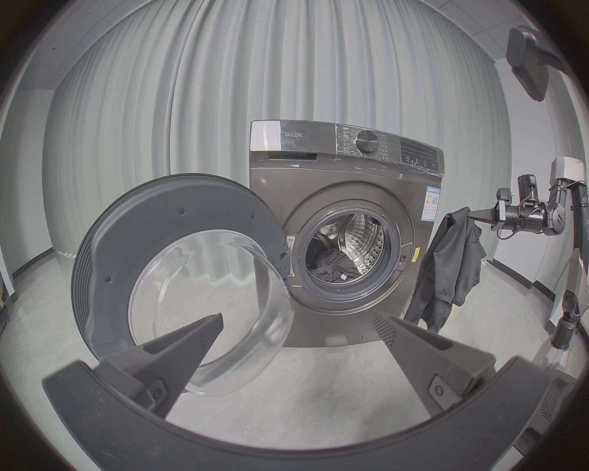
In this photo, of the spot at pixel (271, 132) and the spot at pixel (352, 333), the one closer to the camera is the spot at pixel (271, 132).
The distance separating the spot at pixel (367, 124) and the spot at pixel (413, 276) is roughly 84 centimetres.
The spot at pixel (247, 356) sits 30 centimetres from the camera.
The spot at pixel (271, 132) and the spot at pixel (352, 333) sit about 76 centimetres from each other.
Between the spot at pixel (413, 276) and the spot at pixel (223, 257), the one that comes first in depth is the spot at pixel (223, 257).
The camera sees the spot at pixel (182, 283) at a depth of 20 centimetres.
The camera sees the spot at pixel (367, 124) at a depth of 76 centimetres.
